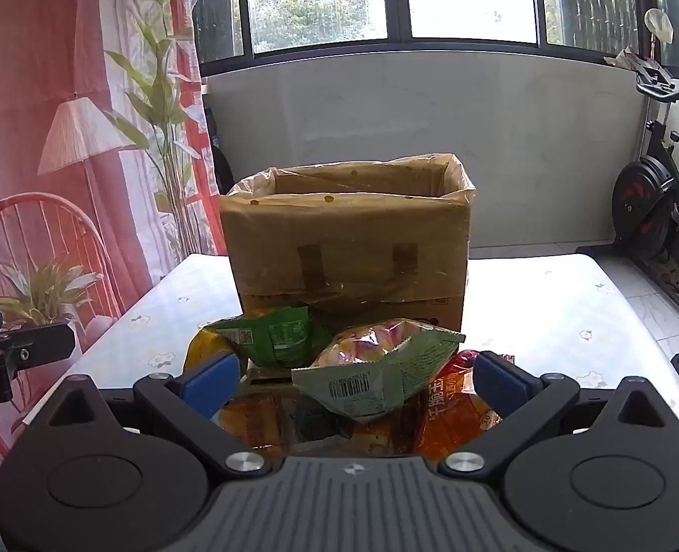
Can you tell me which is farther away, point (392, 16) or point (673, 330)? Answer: point (392, 16)
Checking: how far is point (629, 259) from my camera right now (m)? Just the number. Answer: 1.485
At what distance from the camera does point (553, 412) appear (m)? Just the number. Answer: 0.068
